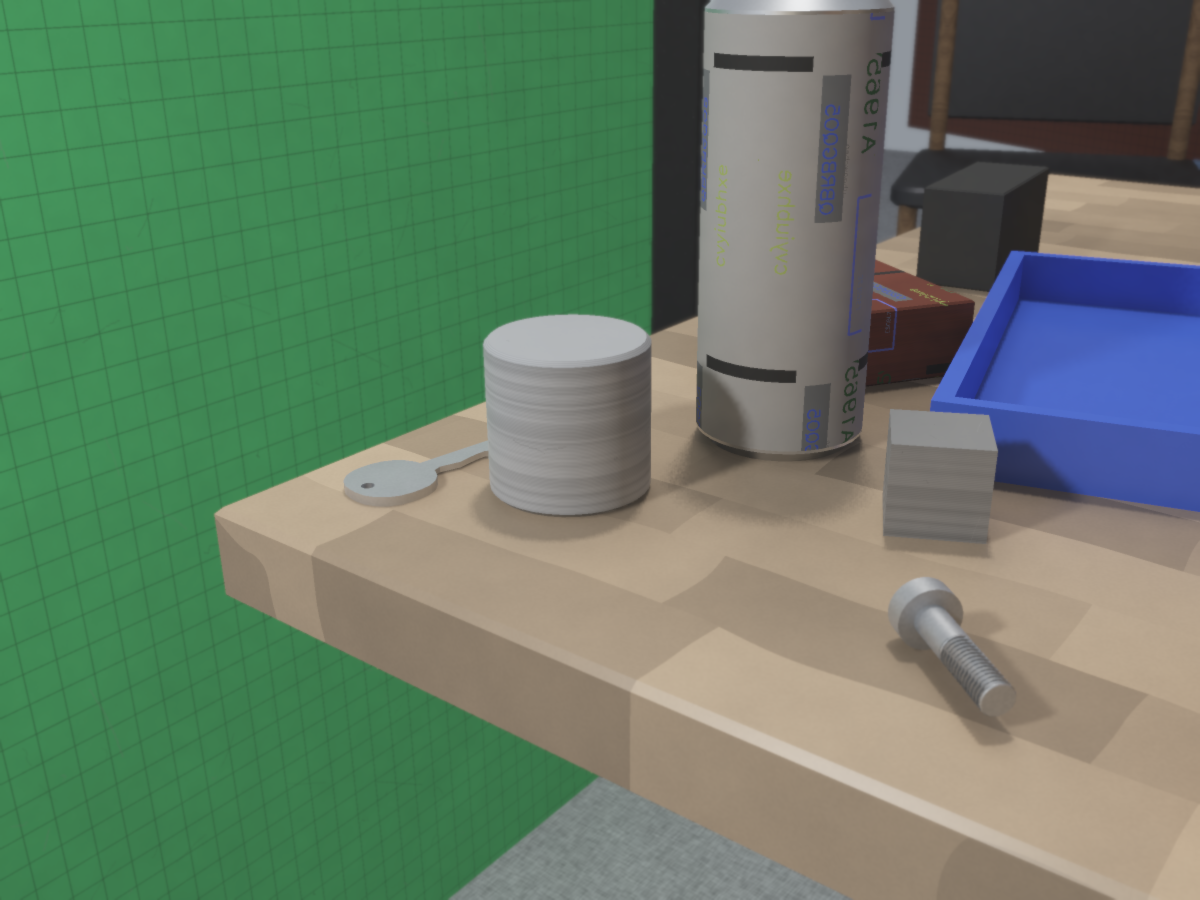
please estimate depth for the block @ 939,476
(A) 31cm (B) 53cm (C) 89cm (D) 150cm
A
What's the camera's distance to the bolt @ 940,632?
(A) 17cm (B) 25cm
B
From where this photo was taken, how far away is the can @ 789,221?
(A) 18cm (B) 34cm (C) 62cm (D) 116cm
B
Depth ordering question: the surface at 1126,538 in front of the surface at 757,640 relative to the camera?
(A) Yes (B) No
B
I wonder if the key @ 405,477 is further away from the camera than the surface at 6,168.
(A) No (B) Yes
A
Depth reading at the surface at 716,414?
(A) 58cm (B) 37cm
B
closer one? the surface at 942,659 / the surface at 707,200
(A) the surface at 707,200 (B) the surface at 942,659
B
